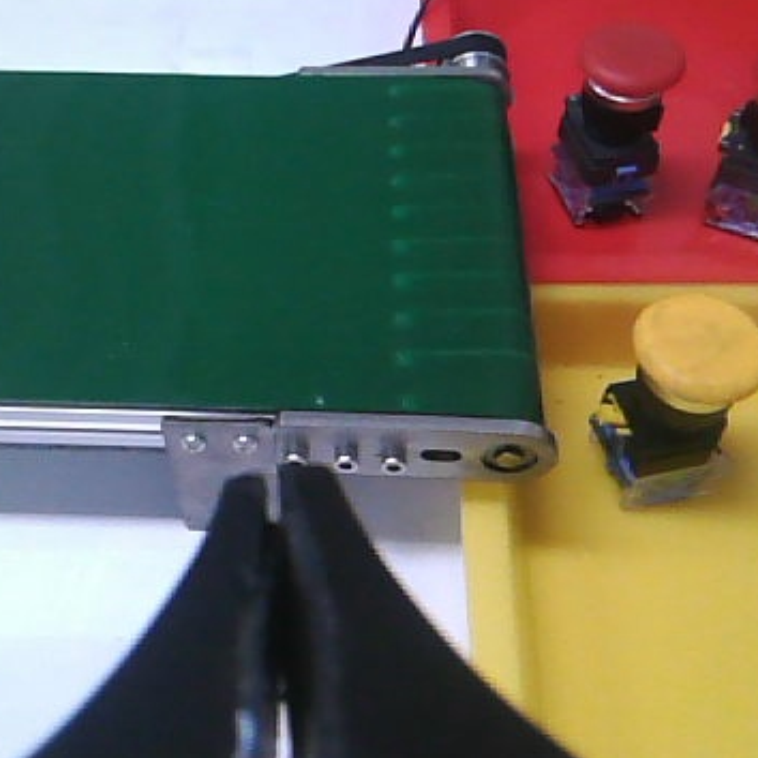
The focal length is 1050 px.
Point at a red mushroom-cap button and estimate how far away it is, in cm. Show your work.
Location: (630, 61)
Edges: (581, 62), (684, 62)
Size in pixels = 684 - 581 = 103 px
Actual size ≈ 3.6 cm
Depth = focal length * actual size / size in pixels = 1050 * 3.6 / 103 = 36.7 cm
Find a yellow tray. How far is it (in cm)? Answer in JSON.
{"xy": [750, 643], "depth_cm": 32.6}
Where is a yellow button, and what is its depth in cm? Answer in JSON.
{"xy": [701, 350], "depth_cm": 30.6}
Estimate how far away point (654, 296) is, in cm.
37.9
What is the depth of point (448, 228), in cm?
35.0
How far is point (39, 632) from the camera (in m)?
0.341
